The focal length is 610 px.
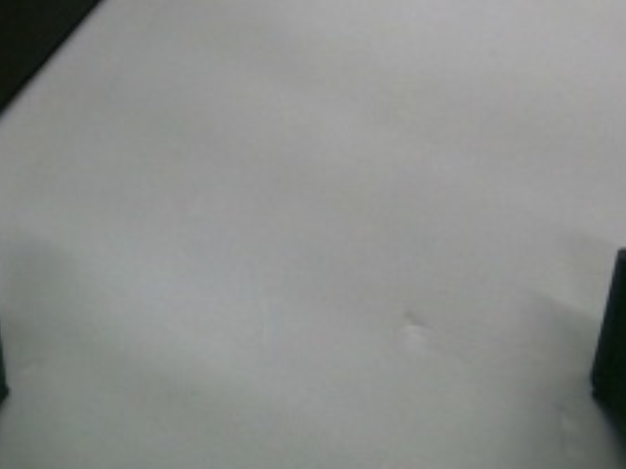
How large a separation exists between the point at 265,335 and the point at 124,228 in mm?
33

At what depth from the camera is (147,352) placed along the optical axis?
102 mm

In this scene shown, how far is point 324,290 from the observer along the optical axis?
4.32 inches

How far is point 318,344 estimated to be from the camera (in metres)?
0.105

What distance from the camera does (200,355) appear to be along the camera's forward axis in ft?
0.336

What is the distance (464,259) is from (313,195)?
0.099ft

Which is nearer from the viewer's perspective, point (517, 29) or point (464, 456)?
point (464, 456)

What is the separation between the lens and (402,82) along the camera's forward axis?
0.430 ft

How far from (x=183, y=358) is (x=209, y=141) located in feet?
0.144

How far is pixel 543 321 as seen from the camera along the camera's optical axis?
0.112 metres

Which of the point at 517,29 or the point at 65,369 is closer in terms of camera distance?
the point at 65,369

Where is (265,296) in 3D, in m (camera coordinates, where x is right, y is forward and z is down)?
(-0.009, 0.108, 0.011)

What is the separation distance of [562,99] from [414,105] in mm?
31

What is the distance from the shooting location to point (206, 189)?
11.6 cm

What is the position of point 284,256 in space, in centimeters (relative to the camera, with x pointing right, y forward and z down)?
(-0.5, 11.2, 0.4)

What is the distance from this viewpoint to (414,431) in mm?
101

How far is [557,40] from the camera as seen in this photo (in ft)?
0.456

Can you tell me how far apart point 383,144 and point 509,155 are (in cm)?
2.5

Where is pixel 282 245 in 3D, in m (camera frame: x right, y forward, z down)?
(-0.006, 0.113, 0.002)

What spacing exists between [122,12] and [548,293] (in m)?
0.106
